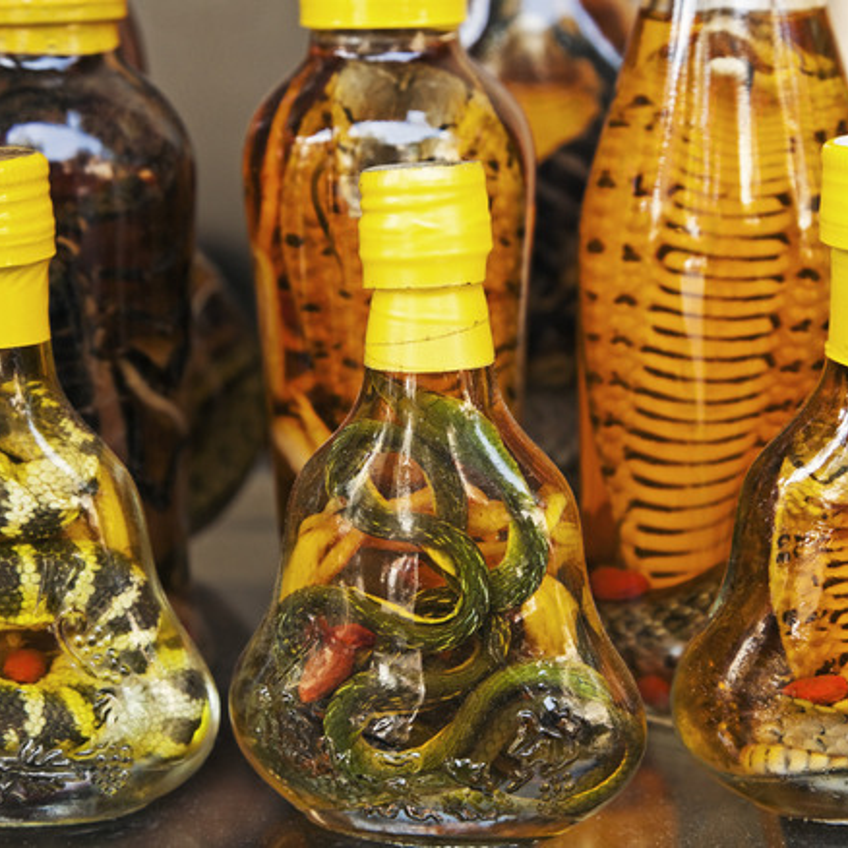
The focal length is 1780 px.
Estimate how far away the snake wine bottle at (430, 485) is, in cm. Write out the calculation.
Edges: (366, 170), (562, 830)
Actual size ≈ 16.9 cm
Size in the image = √((562 - 366)² + (830 - 170)²) = 688 px
Distance = focal length × actual size / size in the image = 1780 × 16.9 / 688 = 43.7 cm
